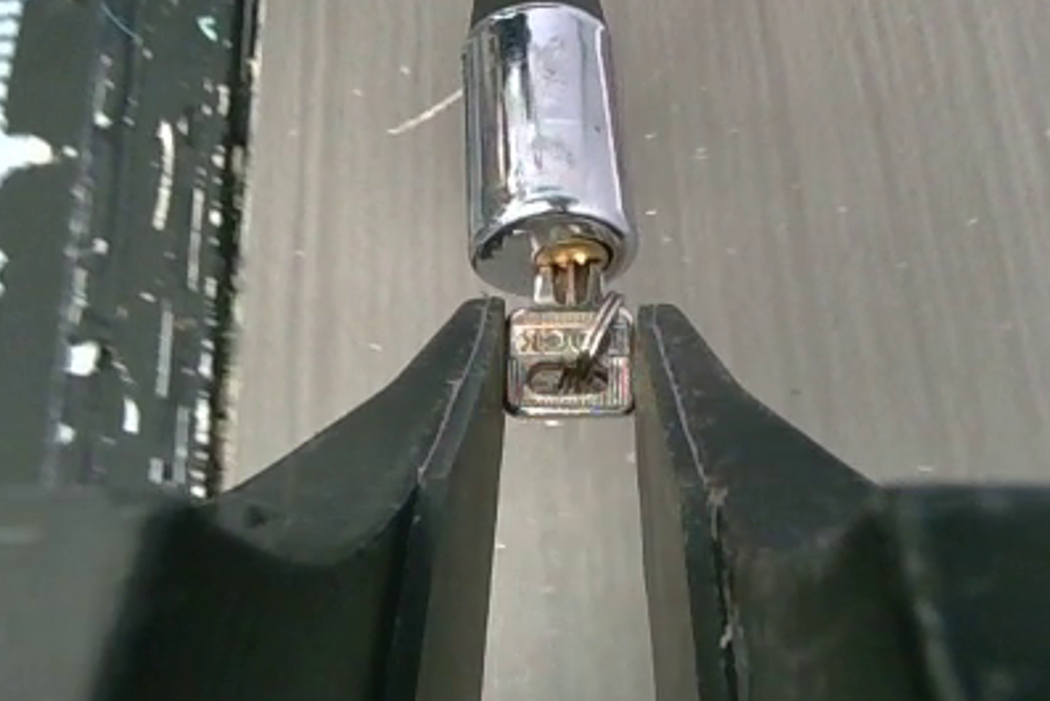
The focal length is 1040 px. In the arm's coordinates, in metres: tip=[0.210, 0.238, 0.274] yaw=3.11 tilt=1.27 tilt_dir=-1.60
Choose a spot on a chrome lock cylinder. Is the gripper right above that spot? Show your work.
Chrome lock cylinder: pixel (543, 141)
Going straight down, the gripper lands at: (571, 324)
Error right in the image ≈ -0.005 m
Error up in the image ≈ 0.025 m
Image right, in the arm's axes = (cos(yaw), sin(yaw)) = (cos(3.11), sin(3.11)) = (-1.000, 0.032)
Image up, in the arm's axes = (-sin(yaw), cos(yaw)) = (-0.032, -1.000)
Move = error right × image right + error up × image up = -0.005 × (-1.000, 0.032) + 0.025 × (-0.032, -1.000) = (0.004, -0.025) m
Target = tip + move = (0.210, 0.238) + (0.004, -0.025) = (0.214, 0.213) m
Length of the move = √(0.004² + (-0.025)²) = 0.025 m
Lined up (within 0.02 m)? 0.025 ≥ 0.02, so no
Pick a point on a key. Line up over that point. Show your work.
Key: pixel (567, 358)
Going straight down, the gripper lands at: (571, 324)
Error right in the image ≈ -0.001 m
Error up in the image ≈ -0.006 m
Image right, in the arm's axes = (cos(yaw), sin(yaw)) = (cos(3.11), sin(3.11)) = (-1.000, 0.032)
Image up, in the arm's axes = (-sin(yaw), cos(yaw)) = (-0.032, -1.000)
Move = error right × image right + error up × image up = -0.001 × (-1.000, 0.032) + (-0.006) × (-0.032, -1.000) = (0.001, 0.006) m
Target = tip + move = (0.210, 0.238) + (0.001, 0.006) = (0.211, 0.244) m
Length of the move = √(0.001² + 0.006²) = 0.006 m
Lined up before moving (within 0.02 m)? 0.006 < 0.02, so yes
